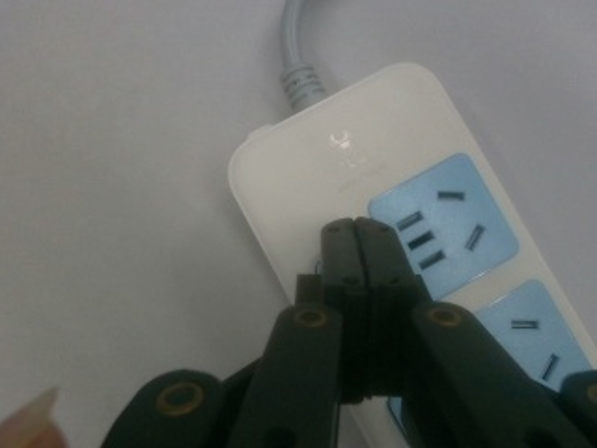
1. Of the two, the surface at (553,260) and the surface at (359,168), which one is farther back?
surface at (553,260)
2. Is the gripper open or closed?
It looks closed
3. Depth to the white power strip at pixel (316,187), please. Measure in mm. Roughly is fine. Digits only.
116
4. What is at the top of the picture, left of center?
A grey cable
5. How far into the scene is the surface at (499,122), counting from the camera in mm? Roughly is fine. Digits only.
146
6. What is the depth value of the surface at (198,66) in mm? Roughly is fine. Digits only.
150
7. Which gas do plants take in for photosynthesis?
Carbon dioxide
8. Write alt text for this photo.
A dark gripper reaches over a white power strip with blue socket panels on a pale surface.
